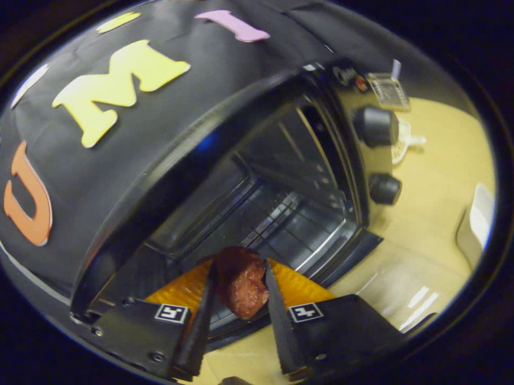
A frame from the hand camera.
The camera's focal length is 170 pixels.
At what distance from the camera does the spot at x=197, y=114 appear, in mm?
Estimated at 381mm.
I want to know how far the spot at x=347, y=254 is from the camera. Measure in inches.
Roughly 5.6in from the viewpoint.
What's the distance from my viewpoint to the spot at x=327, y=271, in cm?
That's 14.1cm.
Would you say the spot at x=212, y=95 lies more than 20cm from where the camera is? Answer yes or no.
Yes.
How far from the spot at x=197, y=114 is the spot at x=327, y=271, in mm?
455mm or so.
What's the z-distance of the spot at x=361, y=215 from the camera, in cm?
I'd estimate 13.9cm.
